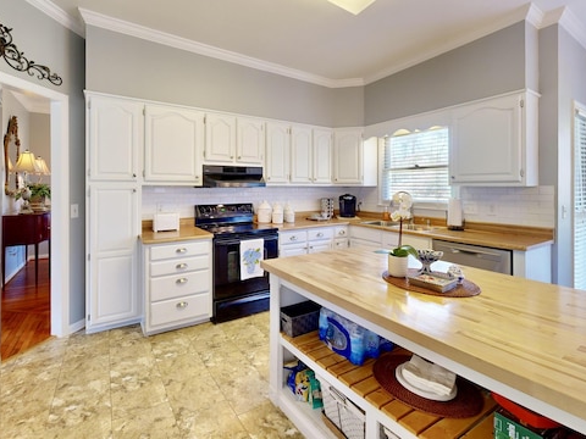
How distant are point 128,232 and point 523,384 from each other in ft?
9.34

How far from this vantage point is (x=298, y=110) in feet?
13.3

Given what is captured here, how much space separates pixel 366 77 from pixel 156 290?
3.77m

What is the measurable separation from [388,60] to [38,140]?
5645mm

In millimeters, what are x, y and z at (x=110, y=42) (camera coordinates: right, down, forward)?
(-1672, -1620, 2611)

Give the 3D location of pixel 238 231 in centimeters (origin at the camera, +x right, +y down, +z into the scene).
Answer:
(-57, 12, 308)

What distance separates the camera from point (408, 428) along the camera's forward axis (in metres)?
1.10

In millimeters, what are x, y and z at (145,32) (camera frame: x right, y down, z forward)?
(-1421, -1797, 2786)

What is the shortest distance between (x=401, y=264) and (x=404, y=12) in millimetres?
2438

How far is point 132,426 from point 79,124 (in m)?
2.49

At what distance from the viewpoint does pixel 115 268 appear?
2645 mm

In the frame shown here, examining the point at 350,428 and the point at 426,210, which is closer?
the point at 350,428

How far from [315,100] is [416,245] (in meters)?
2.32

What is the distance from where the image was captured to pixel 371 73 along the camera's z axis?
4.19m

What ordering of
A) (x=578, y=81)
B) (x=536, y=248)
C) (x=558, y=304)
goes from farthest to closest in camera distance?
1. (x=578, y=81)
2. (x=536, y=248)
3. (x=558, y=304)

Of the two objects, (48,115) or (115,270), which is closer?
(115,270)

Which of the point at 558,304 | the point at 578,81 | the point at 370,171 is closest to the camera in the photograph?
the point at 558,304

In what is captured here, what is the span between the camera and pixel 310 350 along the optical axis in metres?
1.61

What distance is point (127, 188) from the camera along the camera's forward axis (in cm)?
270

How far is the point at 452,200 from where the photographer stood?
3.53m

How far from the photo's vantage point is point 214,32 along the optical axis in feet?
9.62

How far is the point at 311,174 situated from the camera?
13.6ft

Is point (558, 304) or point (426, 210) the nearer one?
point (558, 304)
